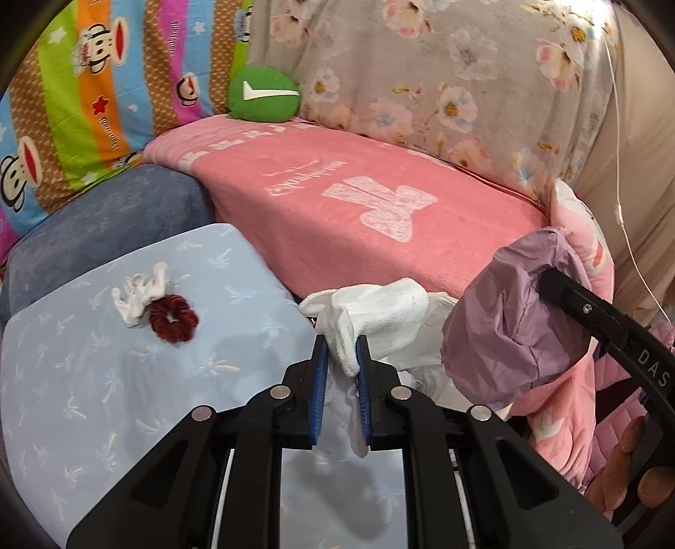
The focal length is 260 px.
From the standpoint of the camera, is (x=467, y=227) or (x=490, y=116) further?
(x=490, y=116)

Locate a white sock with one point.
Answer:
(371, 317)

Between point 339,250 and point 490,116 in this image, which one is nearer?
point 339,250

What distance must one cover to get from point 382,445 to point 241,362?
0.28m

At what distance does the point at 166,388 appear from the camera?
0.24 m

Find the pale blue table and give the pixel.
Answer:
(127, 380)

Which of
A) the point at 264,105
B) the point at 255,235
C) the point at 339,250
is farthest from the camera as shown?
the point at 264,105

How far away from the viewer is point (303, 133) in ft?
2.94

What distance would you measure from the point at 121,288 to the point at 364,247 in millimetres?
447

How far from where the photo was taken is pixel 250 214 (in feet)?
1.89

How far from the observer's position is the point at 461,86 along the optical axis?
0.66m

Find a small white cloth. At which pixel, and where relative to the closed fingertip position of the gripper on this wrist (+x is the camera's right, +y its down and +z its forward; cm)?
(141, 292), offset (-29.5, -1.3, 16.6)

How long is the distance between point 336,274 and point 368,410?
455 mm

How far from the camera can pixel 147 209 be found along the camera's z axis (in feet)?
1.75

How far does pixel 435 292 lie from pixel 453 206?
325 mm

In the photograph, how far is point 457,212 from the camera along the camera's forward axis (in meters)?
0.60

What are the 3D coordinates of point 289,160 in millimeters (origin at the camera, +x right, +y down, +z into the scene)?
(-151, -322, 661)

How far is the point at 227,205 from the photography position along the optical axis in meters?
0.62

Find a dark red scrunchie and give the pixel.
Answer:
(173, 318)

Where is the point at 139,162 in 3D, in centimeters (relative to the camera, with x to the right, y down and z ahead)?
(-79.4, -44.2, 70.1)

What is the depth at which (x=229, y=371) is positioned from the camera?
0.28 metres
